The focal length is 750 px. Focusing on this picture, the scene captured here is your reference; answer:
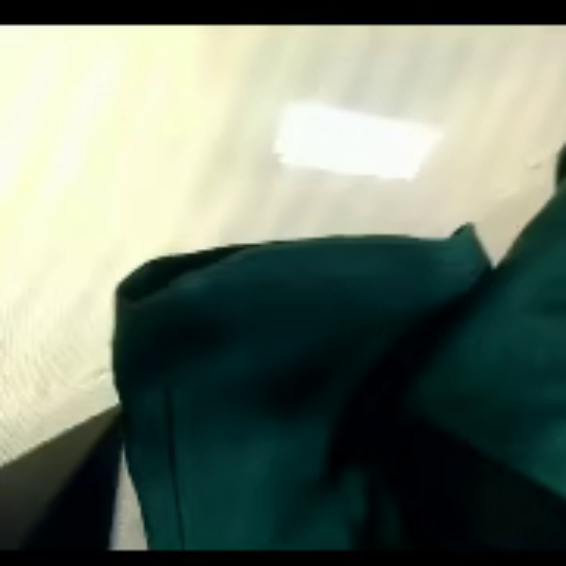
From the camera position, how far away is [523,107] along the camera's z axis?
0.19 metres

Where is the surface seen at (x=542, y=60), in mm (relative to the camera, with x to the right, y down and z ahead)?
(63, -54, 187)

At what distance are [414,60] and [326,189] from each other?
0.110ft

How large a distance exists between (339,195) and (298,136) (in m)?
0.02

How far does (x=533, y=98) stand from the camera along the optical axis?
191mm

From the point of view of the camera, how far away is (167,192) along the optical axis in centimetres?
15.2

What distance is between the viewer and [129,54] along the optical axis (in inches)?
5.35

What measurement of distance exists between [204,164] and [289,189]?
0.02m

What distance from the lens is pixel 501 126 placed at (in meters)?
0.19

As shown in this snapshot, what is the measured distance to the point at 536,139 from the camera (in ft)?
0.65

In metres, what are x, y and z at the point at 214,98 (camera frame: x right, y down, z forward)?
(-0.014, -0.036, 0.148)

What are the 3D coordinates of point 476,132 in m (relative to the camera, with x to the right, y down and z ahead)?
(0.047, -0.037, 0.187)

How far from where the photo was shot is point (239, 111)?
0.15m

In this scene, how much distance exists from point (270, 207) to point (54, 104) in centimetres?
5.3

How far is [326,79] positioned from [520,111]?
0.06m

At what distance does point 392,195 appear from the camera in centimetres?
18.3

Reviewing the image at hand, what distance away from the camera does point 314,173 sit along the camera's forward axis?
16.8 centimetres
